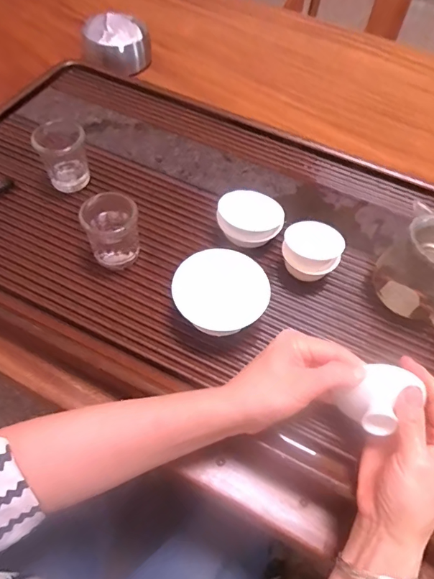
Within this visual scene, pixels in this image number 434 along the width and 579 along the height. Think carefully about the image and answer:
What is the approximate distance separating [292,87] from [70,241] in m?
0.495

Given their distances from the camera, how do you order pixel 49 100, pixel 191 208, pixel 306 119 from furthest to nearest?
pixel 306 119 > pixel 49 100 > pixel 191 208

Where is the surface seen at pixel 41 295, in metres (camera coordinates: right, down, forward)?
(-0.182, 0.006, 0.436)

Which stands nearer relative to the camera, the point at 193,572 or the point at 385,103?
the point at 193,572

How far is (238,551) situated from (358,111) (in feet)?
2.297

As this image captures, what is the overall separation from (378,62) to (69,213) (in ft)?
2.134

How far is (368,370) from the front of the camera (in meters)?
0.338

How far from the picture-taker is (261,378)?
0.334 m

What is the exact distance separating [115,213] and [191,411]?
23.1 centimetres

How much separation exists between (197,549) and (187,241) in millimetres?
419

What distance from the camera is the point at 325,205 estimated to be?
531 millimetres

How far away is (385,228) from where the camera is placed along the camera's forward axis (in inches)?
20.45

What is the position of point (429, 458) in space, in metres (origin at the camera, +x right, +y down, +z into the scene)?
(0.154, 0.123, 0.306)

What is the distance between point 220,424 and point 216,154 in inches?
14.61

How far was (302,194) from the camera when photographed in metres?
0.541

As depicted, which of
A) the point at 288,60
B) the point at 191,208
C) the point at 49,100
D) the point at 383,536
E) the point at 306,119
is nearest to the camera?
the point at 383,536

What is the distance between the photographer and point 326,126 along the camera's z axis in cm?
69.0

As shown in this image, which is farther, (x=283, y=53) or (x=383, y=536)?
(x=283, y=53)

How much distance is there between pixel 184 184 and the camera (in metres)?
0.534

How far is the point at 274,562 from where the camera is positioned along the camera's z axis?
0.546 m

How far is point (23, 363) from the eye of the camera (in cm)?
43.8

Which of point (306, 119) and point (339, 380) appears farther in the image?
point (306, 119)

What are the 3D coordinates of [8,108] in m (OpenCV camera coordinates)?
(-0.293, -0.256, 0.593)
